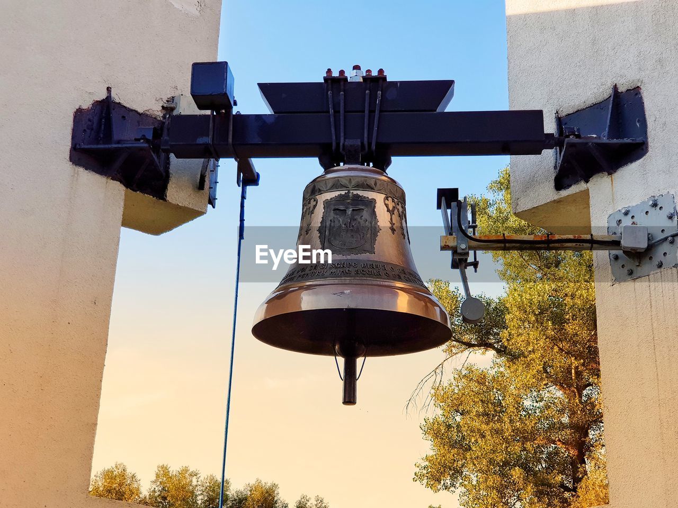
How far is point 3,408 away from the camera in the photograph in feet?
9.54

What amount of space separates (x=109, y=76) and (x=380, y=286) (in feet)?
6.23

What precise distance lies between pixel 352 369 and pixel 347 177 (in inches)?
29.4

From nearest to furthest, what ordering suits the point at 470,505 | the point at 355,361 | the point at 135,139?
the point at 355,361, the point at 135,139, the point at 470,505

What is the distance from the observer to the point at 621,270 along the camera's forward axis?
3355 mm

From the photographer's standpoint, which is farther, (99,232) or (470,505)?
(470,505)

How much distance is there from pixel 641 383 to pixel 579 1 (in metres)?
2.04

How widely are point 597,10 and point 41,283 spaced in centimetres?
301

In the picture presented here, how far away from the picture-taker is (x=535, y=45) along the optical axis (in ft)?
13.5

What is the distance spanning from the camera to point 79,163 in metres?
3.42

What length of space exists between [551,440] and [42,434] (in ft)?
22.5

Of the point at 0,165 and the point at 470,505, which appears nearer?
the point at 0,165

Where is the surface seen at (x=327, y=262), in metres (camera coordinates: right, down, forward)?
(-0.04, 0.03, 2.78)

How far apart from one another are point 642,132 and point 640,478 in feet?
5.01

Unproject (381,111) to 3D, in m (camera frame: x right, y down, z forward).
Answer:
(0.18, -0.60, 3.16)

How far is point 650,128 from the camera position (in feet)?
11.1

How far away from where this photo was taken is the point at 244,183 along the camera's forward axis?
357 centimetres

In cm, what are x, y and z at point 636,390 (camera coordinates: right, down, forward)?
(126, 58, 315)

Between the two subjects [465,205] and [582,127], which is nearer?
[465,205]

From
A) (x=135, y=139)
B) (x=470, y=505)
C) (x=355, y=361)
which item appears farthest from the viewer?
(x=470, y=505)

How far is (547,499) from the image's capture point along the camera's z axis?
839 cm

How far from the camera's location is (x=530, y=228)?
9578 millimetres

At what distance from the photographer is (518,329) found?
28.7ft
